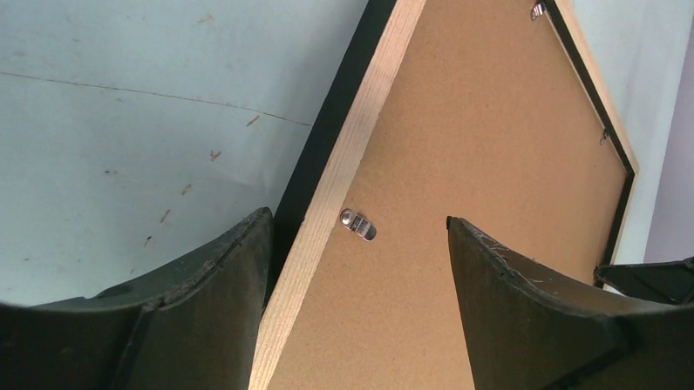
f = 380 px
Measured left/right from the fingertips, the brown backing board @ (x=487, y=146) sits 3.1 inches right.
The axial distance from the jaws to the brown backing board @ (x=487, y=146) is 3.6 inches.
